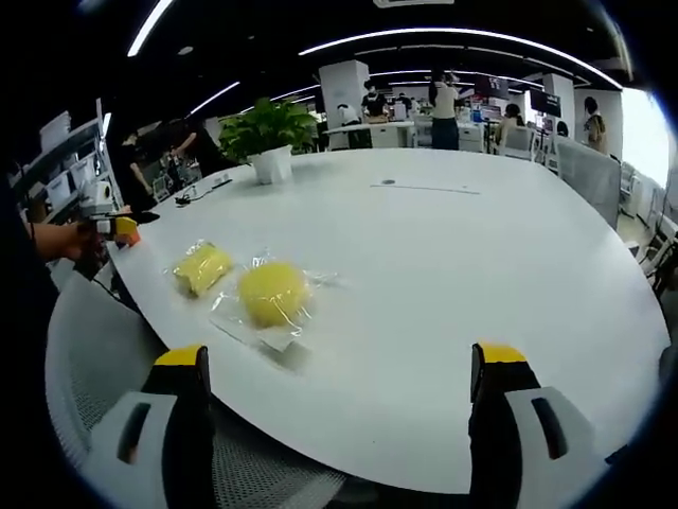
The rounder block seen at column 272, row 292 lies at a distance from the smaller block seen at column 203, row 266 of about 7 inches.
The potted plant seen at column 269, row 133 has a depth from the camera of 26 inches.
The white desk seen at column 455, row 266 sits 11 inches from the camera.
